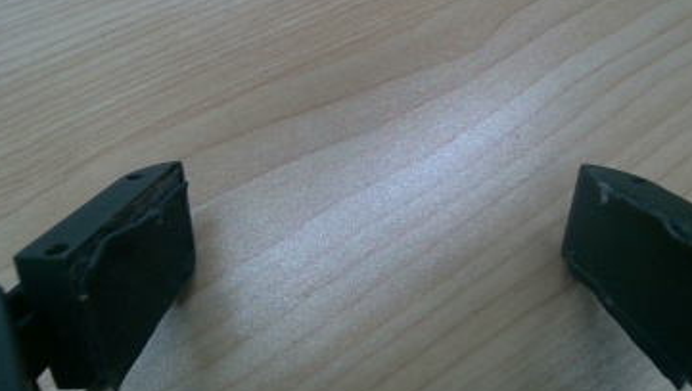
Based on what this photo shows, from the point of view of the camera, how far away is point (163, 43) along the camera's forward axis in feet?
0.491

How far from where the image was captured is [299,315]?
0.114 m

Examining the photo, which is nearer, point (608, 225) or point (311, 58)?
point (608, 225)

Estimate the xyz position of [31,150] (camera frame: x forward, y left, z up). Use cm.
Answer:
(13.2, 10.0, 1.4)

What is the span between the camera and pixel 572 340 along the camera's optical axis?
0.113m

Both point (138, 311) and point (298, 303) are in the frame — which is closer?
point (138, 311)

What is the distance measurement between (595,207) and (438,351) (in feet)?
0.176

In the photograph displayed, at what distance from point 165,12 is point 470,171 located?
12.7 cm

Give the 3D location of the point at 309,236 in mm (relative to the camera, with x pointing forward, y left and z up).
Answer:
(123, 11, -12)

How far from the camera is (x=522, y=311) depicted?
0.115m

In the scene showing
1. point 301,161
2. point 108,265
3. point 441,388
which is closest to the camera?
point 108,265

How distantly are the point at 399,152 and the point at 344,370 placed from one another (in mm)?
67

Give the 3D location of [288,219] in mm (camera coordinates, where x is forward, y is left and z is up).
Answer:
(125, 17, -7)

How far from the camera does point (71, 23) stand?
0.152 m

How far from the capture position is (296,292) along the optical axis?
0.116 m

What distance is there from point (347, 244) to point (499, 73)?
8.4 centimetres

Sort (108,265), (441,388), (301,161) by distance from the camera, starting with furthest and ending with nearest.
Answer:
(301,161) > (441,388) > (108,265)

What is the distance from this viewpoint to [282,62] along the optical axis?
0.147 m

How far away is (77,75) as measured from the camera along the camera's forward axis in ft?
0.470

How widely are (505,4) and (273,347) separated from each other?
0.151 metres

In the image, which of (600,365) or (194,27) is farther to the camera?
(194,27)

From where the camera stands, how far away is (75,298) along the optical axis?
0.062 m

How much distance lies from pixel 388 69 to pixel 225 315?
97 mm
